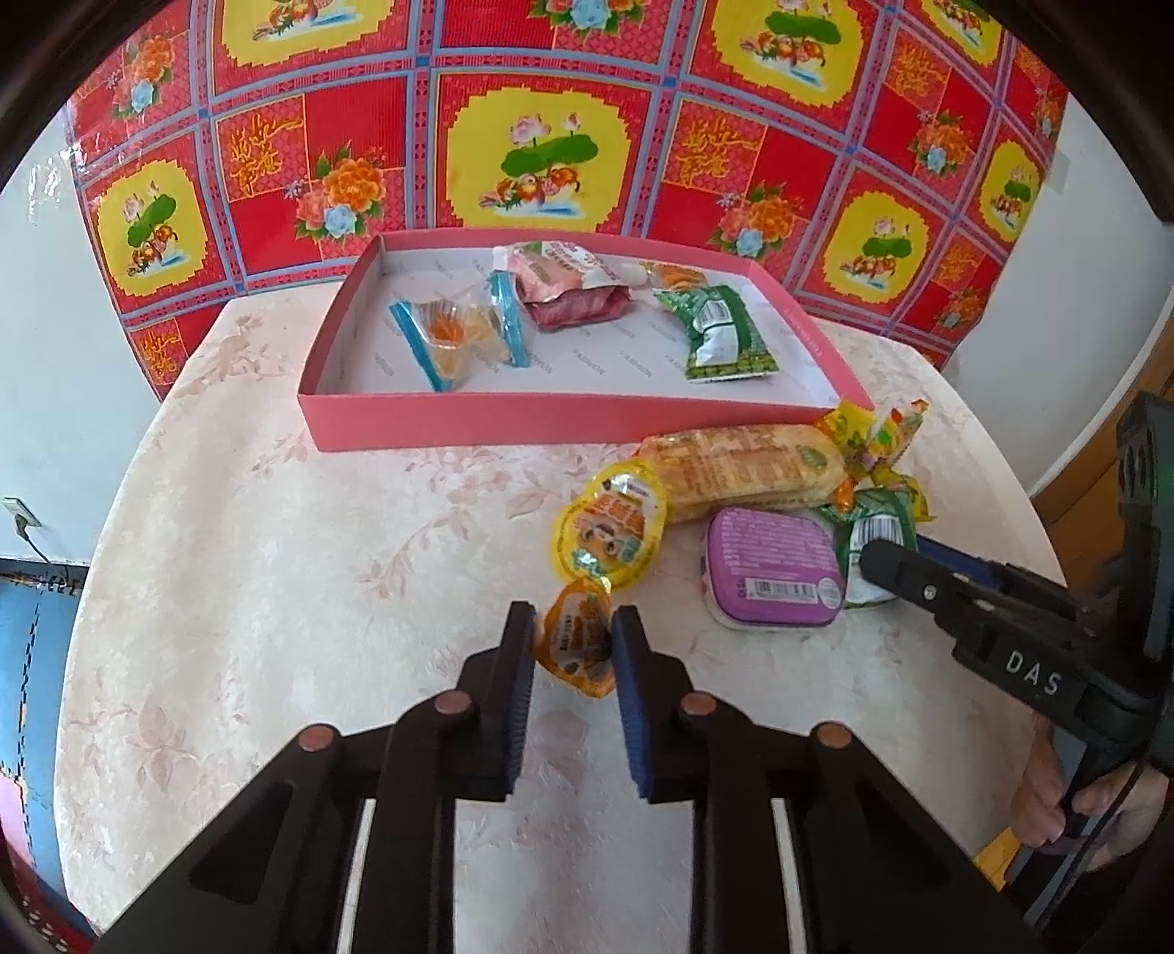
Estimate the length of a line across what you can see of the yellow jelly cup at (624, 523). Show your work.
Actual span ~ 3.6 cm
Edge pixels: (561, 512), (663, 530)
Span in the image = sqrt((663 - 561)**2 + (530 - 512)**2) = 104 px
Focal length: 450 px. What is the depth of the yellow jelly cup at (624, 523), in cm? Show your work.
Distance from the camera = focal length * actual span / span in the image = 450 * 3.6 / 104 = 15.6 cm
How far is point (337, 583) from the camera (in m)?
0.142
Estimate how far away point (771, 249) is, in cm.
28.6
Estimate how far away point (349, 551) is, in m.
0.150
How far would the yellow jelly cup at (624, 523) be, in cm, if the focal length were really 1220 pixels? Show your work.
Distance from the camera = focal length * actual span / span in the image = 1220 * 3.6 / 104 = 42.2 cm
